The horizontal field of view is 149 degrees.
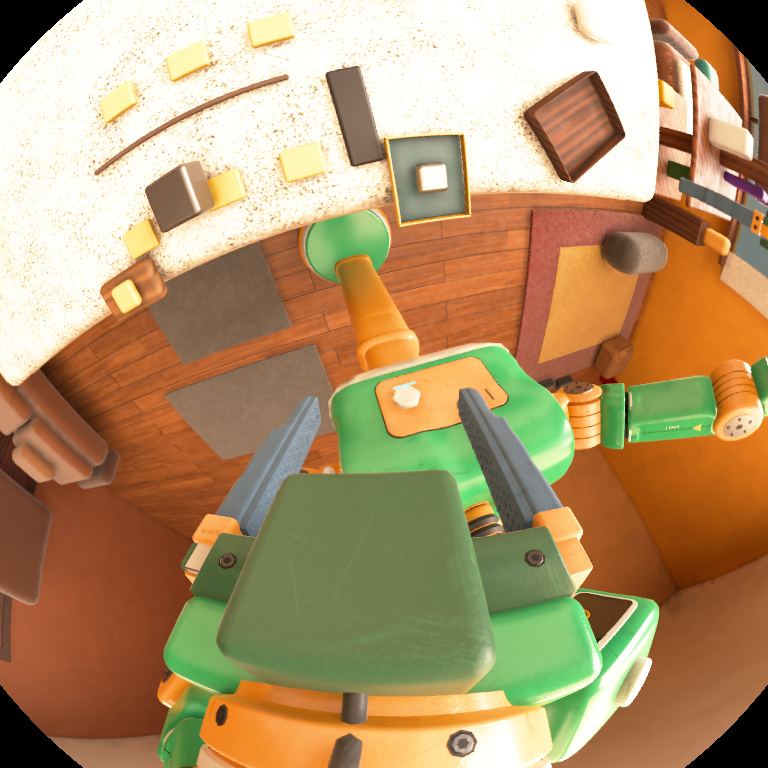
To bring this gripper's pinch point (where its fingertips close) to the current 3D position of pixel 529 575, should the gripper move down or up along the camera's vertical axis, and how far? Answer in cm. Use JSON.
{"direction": "down", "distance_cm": 2.6}

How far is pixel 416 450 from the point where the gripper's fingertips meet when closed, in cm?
11.4

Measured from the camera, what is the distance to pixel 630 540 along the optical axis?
2354 mm

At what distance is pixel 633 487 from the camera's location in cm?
265.6

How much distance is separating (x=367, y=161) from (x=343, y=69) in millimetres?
152

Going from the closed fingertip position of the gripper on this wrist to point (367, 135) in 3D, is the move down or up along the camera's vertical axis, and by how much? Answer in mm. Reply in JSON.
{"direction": "up", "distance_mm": 359}

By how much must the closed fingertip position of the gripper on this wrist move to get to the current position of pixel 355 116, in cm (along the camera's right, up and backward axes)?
(-4.2, 37.8, -11.5)

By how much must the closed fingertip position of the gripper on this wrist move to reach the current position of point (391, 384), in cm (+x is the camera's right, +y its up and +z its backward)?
(0.6, 1.2, -17.2)

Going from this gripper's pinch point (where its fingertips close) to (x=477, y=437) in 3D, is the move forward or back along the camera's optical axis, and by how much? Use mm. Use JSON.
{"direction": "back", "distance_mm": 43}

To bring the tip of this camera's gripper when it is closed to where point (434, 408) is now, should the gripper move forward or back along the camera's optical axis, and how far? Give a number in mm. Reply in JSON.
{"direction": "forward", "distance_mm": 137}

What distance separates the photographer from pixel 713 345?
1344 mm

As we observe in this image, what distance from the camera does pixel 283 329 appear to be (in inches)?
59.80

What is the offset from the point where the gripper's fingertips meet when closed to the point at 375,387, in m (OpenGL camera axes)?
(-0.012, 0.008, -0.174)

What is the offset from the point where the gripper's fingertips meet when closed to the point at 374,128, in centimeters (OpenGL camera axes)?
(-1.6, 36.9, -13.3)

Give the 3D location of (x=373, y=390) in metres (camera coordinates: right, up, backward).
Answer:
(-0.012, -0.008, -0.340)

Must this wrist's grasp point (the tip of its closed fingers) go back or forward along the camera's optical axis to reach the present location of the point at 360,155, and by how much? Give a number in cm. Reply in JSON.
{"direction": "forward", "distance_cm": 15.8}

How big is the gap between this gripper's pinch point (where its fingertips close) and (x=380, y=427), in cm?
13.4

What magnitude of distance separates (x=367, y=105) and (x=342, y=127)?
4.9cm

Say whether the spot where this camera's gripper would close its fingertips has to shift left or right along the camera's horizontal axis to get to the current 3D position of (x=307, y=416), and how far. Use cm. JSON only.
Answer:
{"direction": "left", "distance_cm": 4.2}

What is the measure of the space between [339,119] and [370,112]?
44 millimetres
